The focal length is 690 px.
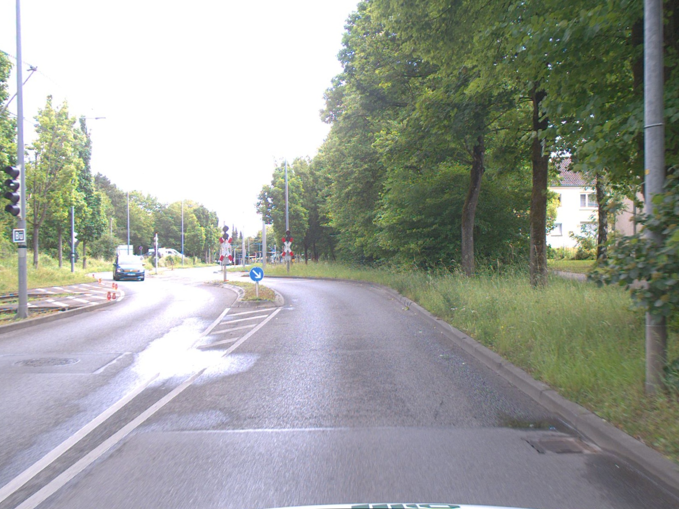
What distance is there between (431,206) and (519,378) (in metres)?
17.5

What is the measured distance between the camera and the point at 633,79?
10.4 m

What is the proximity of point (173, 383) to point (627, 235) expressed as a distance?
5.18 meters

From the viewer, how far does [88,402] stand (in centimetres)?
710

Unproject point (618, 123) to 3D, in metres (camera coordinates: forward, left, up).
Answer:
(9.01, -3.74, 1.67)

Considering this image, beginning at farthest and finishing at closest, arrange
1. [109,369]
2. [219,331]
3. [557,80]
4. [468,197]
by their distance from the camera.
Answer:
1. [468,197]
2. [219,331]
3. [557,80]
4. [109,369]

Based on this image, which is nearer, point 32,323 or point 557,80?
point 557,80

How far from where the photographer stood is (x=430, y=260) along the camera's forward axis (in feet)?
81.9

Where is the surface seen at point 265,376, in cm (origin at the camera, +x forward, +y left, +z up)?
(839, 90, -141)

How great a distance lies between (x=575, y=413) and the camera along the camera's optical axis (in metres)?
6.08

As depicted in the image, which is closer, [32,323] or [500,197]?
[32,323]

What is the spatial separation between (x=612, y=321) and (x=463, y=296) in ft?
18.1

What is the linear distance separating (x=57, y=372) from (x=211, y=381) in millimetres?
2271

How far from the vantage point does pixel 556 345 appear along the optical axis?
8396mm

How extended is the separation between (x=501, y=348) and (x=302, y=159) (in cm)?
5676

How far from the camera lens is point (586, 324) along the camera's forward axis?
9.32m

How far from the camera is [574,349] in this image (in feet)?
26.9

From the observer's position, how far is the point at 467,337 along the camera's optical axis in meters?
10.8

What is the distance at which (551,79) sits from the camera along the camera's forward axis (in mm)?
9691

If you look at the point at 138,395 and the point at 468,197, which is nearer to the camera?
the point at 138,395

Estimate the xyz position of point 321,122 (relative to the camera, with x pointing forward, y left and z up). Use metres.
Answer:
(38.09, 0.97, 6.97)

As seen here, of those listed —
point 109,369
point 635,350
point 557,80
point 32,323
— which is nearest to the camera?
point 635,350

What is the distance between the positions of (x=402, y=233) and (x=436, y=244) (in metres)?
1.56
